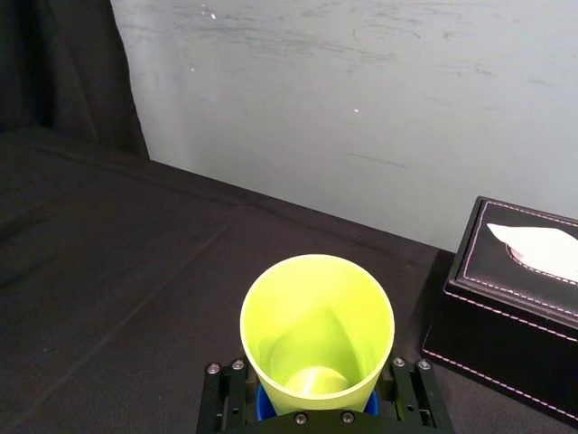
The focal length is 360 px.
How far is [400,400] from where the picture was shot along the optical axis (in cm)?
14.1

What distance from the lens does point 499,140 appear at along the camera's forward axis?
1.818ft

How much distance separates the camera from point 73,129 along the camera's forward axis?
0.804m

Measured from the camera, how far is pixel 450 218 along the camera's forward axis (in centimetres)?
67.1

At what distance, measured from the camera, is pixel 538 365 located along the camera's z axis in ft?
0.801

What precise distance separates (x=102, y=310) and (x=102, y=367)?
6.7 centimetres

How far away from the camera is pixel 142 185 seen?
54.5 centimetres

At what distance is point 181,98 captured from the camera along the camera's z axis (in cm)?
86.8

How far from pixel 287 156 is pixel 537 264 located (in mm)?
597

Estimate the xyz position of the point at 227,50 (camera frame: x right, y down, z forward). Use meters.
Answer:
(-0.134, -0.354, 0.726)

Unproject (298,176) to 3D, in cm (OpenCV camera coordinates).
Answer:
(1.4, -10.4, 81.1)

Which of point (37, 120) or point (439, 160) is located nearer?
point (439, 160)

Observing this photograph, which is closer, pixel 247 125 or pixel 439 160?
pixel 439 160

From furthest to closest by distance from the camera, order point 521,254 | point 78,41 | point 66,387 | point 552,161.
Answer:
1. point 78,41
2. point 552,161
3. point 66,387
4. point 521,254

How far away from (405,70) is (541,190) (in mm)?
289

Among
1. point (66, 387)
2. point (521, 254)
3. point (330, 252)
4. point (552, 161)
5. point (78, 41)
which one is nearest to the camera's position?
point (521, 254)

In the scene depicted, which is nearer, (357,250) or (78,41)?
(357,250)

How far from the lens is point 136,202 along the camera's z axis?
506mm

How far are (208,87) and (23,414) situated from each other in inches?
27.56

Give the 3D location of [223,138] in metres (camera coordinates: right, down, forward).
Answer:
(-0.169, -0.205, 0.869)

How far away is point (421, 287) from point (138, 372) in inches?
11.03

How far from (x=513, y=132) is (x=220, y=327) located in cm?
51.1

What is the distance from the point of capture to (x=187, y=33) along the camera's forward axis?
2.475 feet
